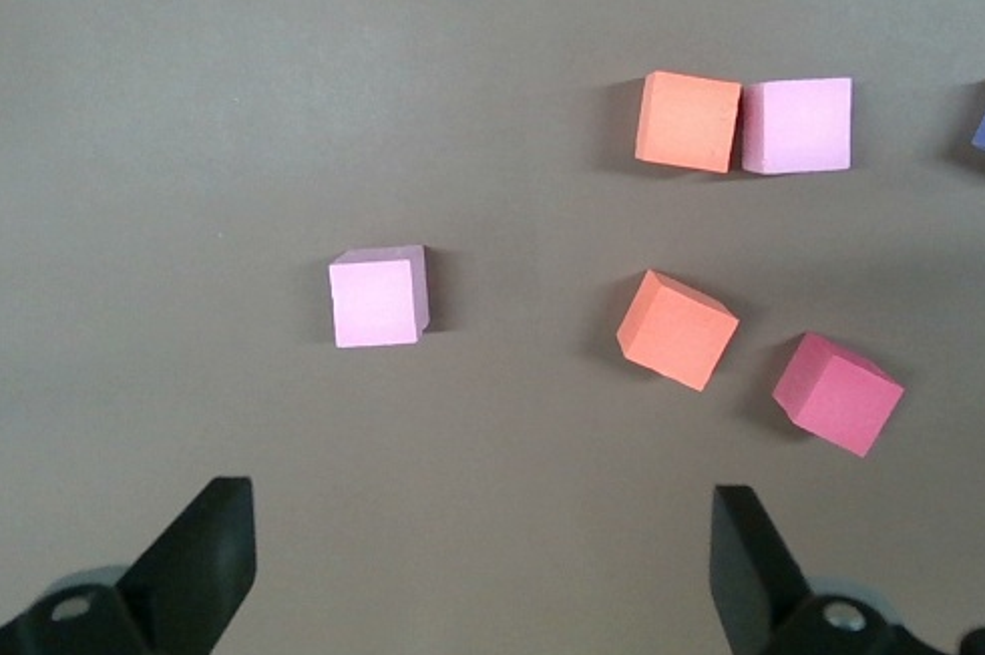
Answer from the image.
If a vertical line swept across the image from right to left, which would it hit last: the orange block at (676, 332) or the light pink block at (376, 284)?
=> The light pink block
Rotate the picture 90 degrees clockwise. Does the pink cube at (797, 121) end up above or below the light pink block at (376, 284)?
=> Below
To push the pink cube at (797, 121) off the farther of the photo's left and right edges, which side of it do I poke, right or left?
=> Right
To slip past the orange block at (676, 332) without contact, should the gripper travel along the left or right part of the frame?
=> Left
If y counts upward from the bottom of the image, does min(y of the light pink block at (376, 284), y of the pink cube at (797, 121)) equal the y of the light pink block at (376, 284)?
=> Yes
